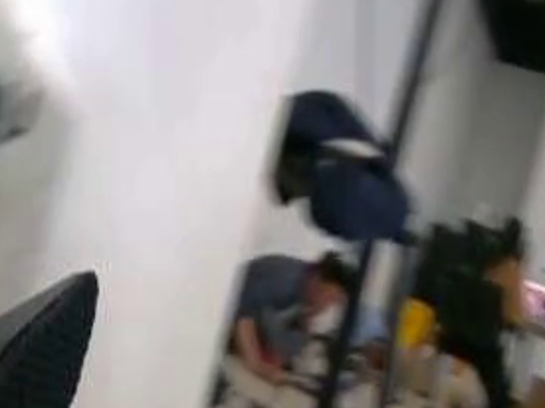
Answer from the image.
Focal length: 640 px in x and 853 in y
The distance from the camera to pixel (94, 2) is 546 mm.
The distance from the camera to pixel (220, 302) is 785 mm.
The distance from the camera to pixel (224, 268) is 775 mm.
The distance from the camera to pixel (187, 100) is 663 mm.
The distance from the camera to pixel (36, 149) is 496 mm.
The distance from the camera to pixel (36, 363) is 100 mm.
